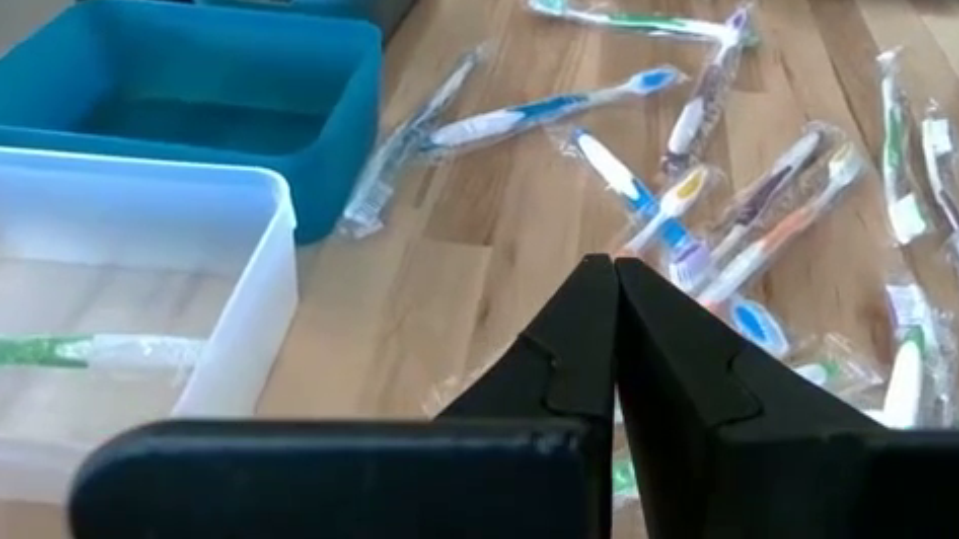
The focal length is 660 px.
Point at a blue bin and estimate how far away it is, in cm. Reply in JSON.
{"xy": [167, 80], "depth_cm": 42.2}
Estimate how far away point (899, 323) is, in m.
0.312
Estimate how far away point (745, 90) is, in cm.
47.7
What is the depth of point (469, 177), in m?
0.393
